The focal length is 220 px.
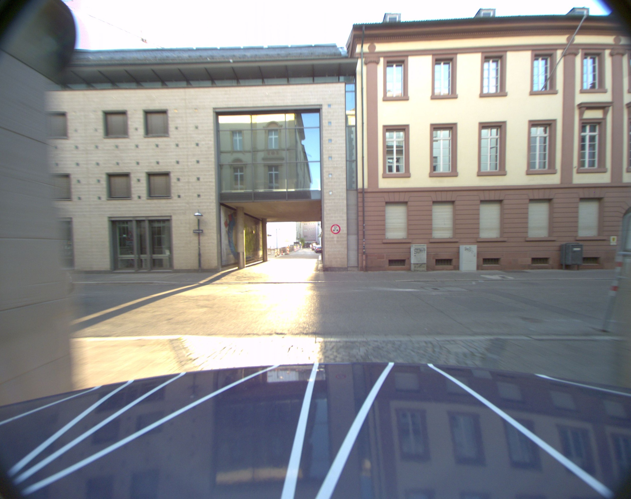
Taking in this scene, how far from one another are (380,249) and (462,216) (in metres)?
4.99

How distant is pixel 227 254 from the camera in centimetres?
1447

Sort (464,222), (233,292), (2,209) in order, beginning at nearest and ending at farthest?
1. (2,209)
2. (233,292)
3. (464,222)

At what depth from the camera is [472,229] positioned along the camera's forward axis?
1266cm

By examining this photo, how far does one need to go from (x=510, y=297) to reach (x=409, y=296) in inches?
132

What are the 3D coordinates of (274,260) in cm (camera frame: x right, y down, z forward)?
(-471, 90, 2472)

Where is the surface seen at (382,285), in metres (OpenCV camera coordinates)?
(2.99, 1.53, 10.09)

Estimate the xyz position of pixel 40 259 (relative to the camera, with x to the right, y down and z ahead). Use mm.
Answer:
(-1540, 40, 1235)

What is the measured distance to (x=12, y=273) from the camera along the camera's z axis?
3.74 feet

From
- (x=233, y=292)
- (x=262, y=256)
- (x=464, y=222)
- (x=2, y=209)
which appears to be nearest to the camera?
(x=2, y=209)

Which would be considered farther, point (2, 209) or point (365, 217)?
point (365, 217)

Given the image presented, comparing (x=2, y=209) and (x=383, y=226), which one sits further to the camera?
(x=383, y=226)

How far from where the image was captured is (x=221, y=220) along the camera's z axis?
1358 cm

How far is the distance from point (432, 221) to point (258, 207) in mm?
10809

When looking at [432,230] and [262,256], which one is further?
[262,256]

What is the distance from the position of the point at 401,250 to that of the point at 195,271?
40.1 ft

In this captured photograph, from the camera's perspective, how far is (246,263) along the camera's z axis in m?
17.9

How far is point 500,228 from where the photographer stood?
42.1 feet

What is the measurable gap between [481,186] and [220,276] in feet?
51.7

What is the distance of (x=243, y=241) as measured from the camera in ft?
49.9

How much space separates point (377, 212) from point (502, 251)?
7517mm

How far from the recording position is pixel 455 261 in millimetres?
12748

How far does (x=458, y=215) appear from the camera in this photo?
12.7 meters
